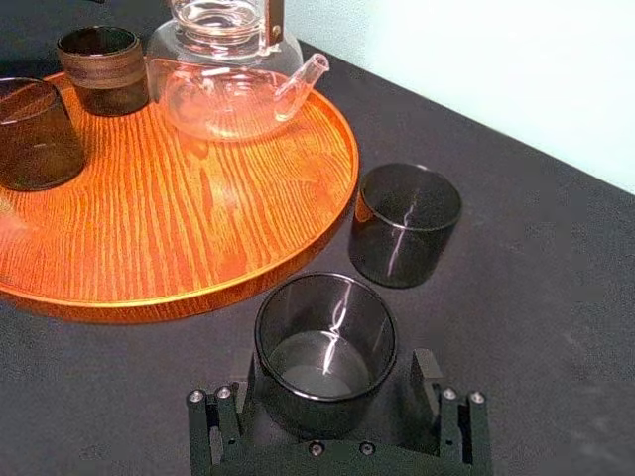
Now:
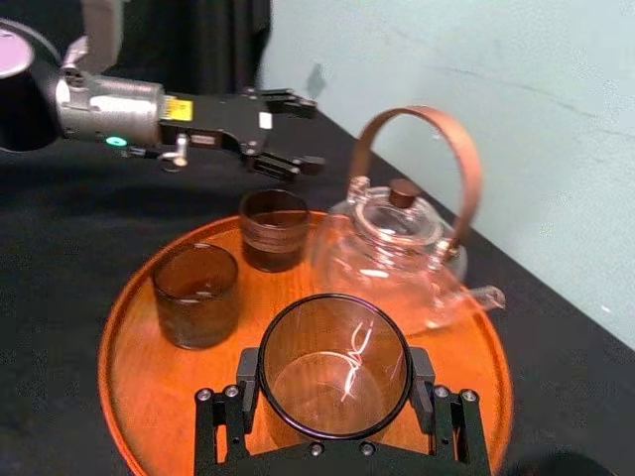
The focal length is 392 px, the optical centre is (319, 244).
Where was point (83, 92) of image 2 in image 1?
out of view
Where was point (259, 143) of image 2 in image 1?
out of view
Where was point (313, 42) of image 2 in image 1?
out of view
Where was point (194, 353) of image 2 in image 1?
[43, 193]
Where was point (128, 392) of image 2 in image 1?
out of view
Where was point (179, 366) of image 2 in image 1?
[27, 206]
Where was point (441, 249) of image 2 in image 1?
[262, 29]
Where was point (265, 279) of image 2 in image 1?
[111, 122]
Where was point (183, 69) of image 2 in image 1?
out of view
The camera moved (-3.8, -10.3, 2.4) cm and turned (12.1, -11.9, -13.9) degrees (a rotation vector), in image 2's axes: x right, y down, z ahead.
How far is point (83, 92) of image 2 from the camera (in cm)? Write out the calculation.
Same point in image 1: out of view, so can't triangulate
Estimated depth ~ 32.2 cm
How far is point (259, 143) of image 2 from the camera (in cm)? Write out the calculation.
Same point in image 1: out of view, so can't triangulate
Estimated depth ~ 36.3 cm
